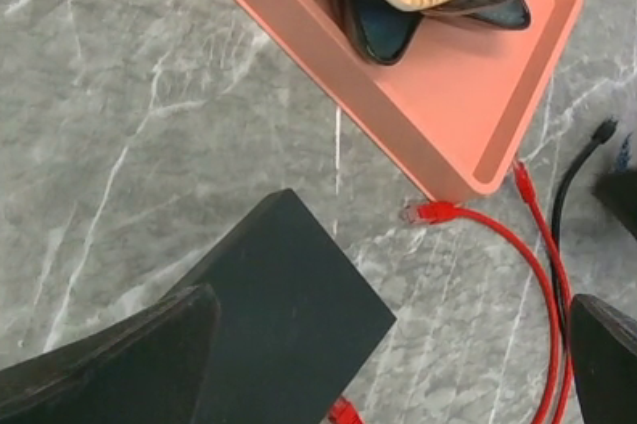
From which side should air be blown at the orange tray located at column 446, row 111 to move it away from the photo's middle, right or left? Left.
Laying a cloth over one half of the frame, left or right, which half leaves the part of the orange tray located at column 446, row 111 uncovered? Left.
